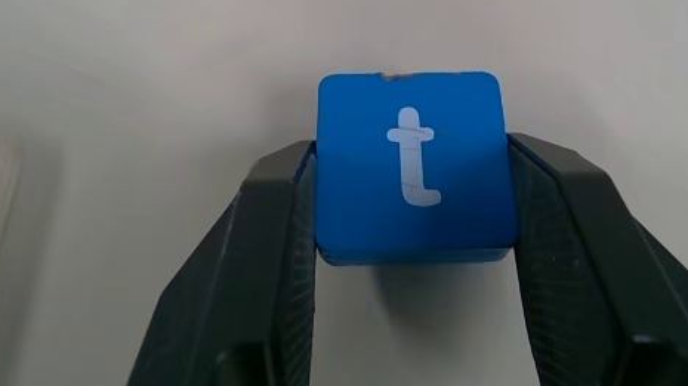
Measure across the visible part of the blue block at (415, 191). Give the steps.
True size ≈ 3.2 cm
Opposite edges: (414, 76), (416, 261)
Size in pixels = √((416 - 414)² + (261 - 76)²) = 185 px
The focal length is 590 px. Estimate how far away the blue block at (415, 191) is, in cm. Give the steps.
Depth = focal length × true size / size in pixels = 590 × 3.2 / 185 = 10.2 cm
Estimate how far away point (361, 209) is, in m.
0.091
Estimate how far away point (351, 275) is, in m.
0.108
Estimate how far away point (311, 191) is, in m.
0.089
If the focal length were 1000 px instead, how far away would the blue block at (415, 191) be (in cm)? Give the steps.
Depth = focal length × true size / size in pixels = 1000 × 3.2 / 185 = 17.3 cm
